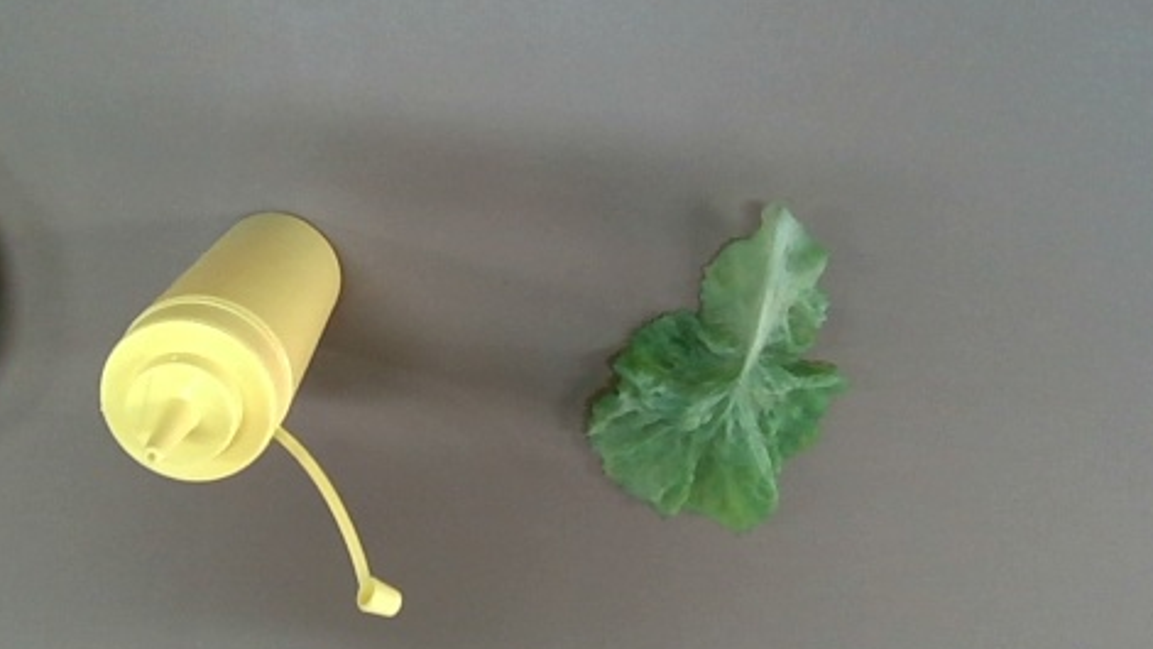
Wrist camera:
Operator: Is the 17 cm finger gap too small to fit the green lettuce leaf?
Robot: No
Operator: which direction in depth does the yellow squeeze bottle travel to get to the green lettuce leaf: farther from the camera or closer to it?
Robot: Farther
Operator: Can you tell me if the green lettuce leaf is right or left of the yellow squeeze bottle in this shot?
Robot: Right
